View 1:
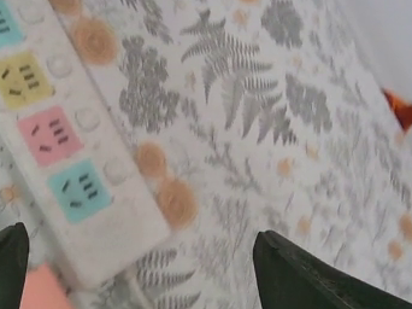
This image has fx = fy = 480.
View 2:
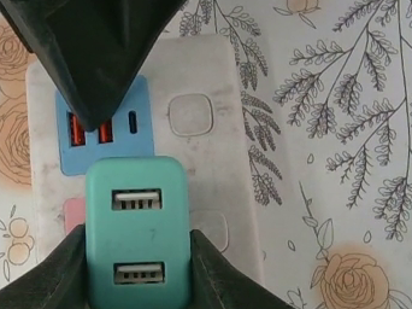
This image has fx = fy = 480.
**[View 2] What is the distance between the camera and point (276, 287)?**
0.189m

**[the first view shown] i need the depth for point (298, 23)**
0.538m

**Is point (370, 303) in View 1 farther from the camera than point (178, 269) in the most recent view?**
no

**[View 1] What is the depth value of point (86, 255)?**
0.299m

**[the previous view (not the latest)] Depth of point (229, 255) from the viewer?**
0.403m

